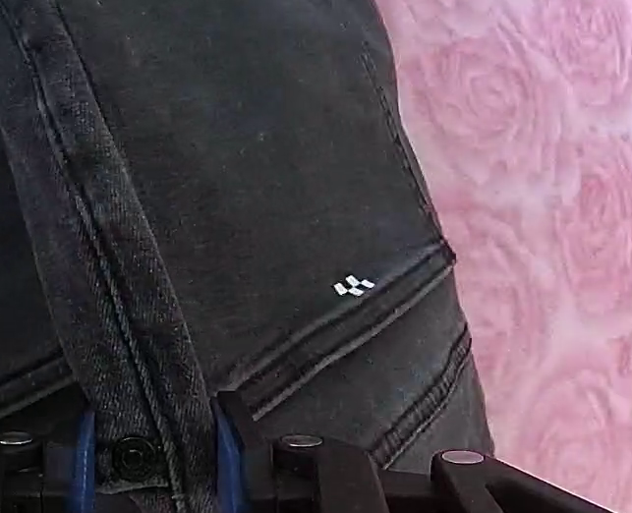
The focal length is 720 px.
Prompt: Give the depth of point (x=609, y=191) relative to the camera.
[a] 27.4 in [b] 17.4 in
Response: [b]

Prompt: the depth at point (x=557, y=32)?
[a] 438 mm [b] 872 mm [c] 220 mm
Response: [a]

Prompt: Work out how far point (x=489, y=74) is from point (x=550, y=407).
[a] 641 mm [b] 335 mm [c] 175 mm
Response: [c]

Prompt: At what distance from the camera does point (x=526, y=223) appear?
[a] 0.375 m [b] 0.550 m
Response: [a]

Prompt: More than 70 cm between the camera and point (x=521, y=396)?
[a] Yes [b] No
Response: [b]

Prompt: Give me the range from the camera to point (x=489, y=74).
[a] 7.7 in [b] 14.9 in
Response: [b]

